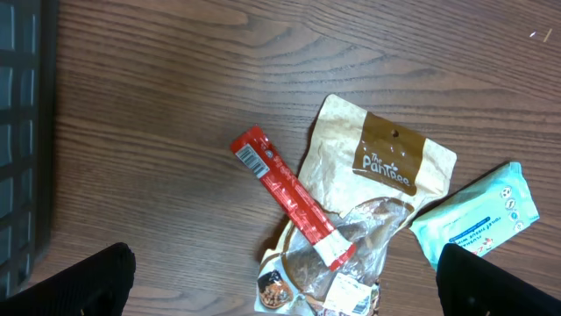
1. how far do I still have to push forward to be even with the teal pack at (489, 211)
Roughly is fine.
7 inches
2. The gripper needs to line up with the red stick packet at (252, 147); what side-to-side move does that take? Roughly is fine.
Left 1 inch
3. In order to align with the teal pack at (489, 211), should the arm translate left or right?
Right
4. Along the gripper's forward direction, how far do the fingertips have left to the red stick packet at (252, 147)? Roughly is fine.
7 inches
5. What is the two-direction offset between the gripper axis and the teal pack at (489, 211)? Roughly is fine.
Right 9 inches, then down 4 inches
